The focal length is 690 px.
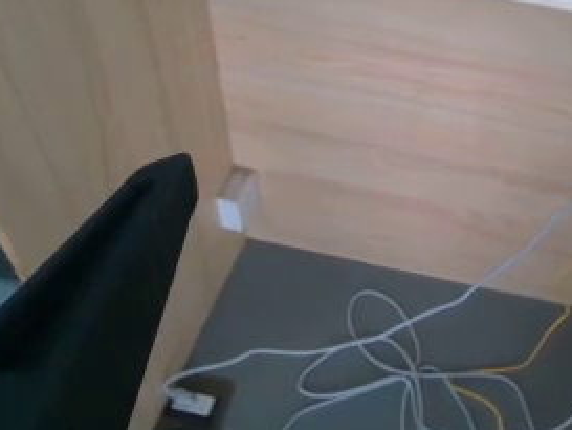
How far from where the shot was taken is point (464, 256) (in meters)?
1.177

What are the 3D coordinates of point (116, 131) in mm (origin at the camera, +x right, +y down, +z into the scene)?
(-186, -96, 834)

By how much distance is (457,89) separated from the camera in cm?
92.0

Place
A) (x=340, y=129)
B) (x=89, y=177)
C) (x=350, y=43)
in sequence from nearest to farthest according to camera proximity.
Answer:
(x=89, y=177)
(x=350, y=43)
(x=340, y=129)

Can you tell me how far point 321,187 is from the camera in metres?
1.162

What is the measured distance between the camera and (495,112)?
0.928m

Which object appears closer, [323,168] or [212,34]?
[212,34]

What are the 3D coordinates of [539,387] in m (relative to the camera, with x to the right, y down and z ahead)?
(0.418, 0.285, 1.092)

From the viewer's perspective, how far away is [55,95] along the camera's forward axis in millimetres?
722

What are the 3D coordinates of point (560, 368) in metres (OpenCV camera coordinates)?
(0.459, 0.258, 1.103)

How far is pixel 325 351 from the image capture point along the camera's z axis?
118.7 centimetres

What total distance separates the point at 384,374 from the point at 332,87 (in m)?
0.483

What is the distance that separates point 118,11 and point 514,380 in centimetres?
81.0

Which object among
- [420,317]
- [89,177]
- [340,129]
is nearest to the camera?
[89,177]

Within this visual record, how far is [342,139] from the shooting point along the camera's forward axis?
106.2 centimetres

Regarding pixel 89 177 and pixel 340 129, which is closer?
pixel 89 177

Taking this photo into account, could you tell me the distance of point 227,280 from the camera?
128.5cm

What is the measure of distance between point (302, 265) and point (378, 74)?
454 millimetres

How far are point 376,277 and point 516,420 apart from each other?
34.8 centimetres

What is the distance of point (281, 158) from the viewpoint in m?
1.137

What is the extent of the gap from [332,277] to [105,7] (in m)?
0.665

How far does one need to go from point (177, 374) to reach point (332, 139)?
0.461 meters

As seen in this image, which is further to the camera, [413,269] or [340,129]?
[413,269]
